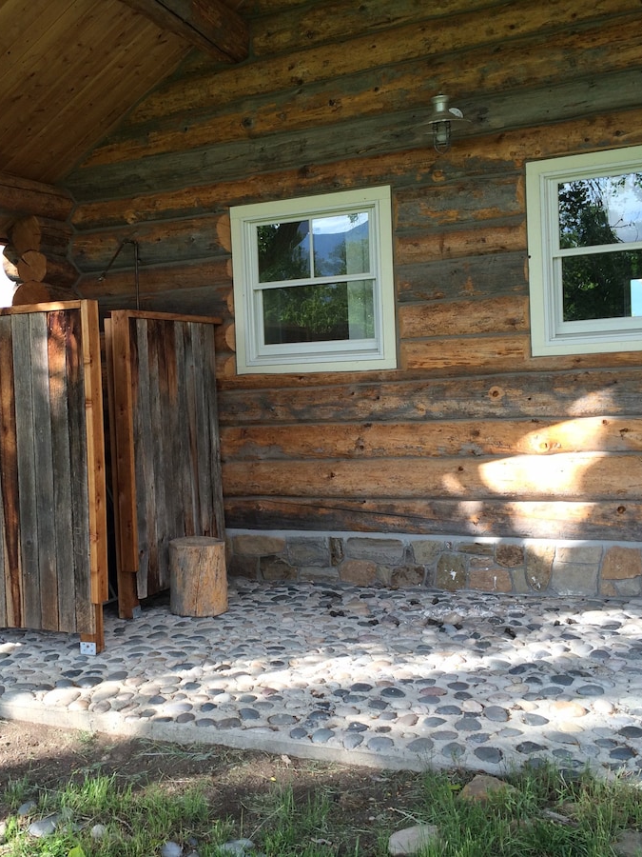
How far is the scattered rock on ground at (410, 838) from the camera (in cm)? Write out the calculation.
Endpoints: (388, 849), (438, 832)
Physical size ≈ 16.9 cm
Size in the image = √((438 − 388)² + (849 − 832)²) = 53 px
Focal length ≈ 880 px
Distance from the camera = focal length × physical size ÷ size in the image = 880 × 16.9 ÷ 53 = 280.6 cm
